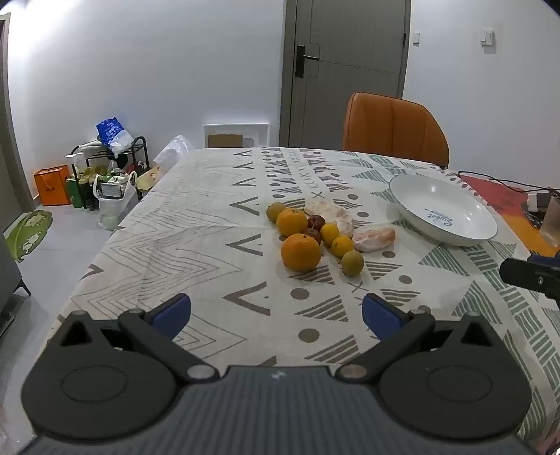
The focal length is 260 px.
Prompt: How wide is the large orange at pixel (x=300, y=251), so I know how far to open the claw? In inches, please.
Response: 1.7in or so.

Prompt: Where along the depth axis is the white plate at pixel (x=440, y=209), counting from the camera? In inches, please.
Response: The white plate at pixel (x=440, y=209) sits about 16.0in away.

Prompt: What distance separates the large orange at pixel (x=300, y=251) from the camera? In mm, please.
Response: 266mm.

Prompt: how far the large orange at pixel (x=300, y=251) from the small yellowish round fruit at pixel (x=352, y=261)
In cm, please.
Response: roughly 5.9cm

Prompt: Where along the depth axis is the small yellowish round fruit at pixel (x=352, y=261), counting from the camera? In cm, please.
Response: Maybe 27.2cm.

